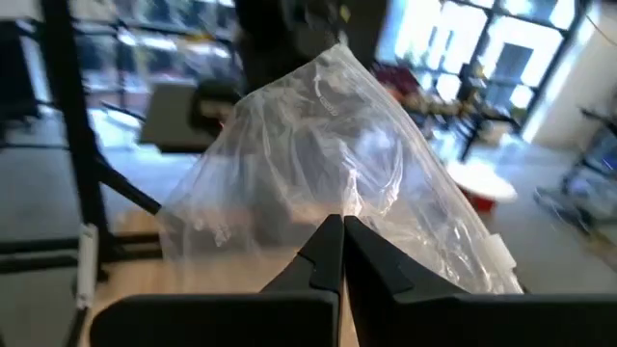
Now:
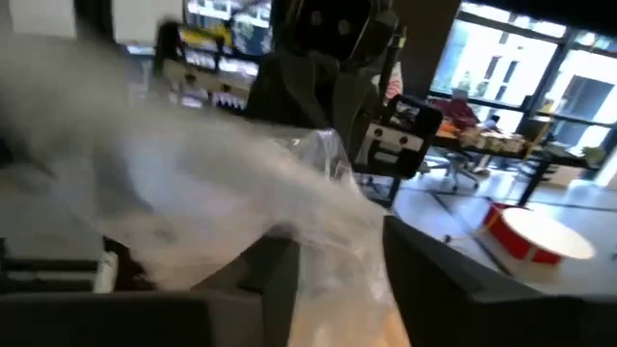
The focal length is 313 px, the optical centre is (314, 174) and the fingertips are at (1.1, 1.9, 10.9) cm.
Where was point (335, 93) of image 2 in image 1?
[298, 45]
